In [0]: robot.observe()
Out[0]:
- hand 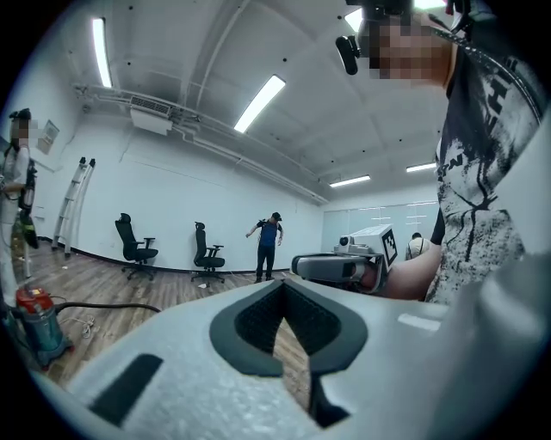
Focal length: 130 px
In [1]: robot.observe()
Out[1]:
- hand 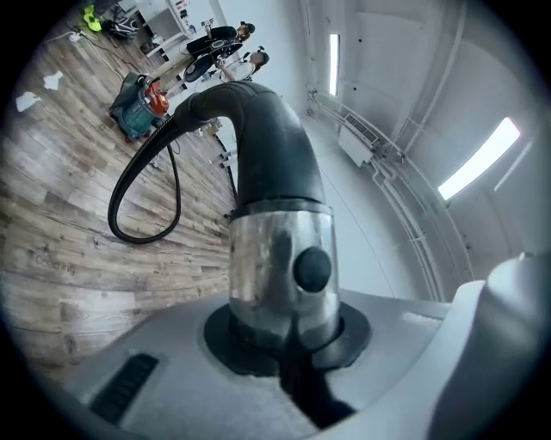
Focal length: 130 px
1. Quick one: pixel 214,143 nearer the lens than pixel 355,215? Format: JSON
{"answer": false}
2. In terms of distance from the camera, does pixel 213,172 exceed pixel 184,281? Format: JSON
{"answer": true}
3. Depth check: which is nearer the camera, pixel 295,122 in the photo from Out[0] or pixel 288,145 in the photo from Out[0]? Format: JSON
{"answer": "pixel 295,122 in the photo from Out[0]"}
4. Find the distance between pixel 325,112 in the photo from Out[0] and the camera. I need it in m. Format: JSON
{"answer_m": 2.27}
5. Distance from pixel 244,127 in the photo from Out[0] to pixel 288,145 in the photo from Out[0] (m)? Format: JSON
{"answer_m": 1.85}
